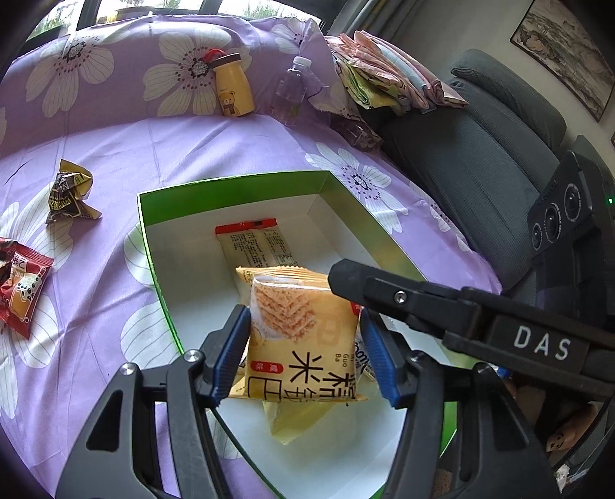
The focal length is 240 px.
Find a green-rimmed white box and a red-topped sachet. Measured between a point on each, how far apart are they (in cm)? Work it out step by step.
Green-rimmed white box: at (231, 184), depth ~ 18.9 cm
Red-topped sachet: at (256, 246), depth ~ 22.3 cm
Gap in the image plane ~ 5.5 cm
Depth gap = 22.3 - 18.9 = 3.4 cm
Straight-line distance = sqrt(gap in the image plane**2 + depth gap**2) = sqrt(5.5**2 + 3.4**2) = 6.5 cm
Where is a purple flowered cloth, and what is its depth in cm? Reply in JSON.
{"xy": [115, 154], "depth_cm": 22.7}
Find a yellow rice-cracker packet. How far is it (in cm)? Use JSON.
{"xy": [304, 338], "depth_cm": 9.5}
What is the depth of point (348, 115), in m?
0.563
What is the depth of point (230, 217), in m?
0.220
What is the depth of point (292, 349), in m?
0.093
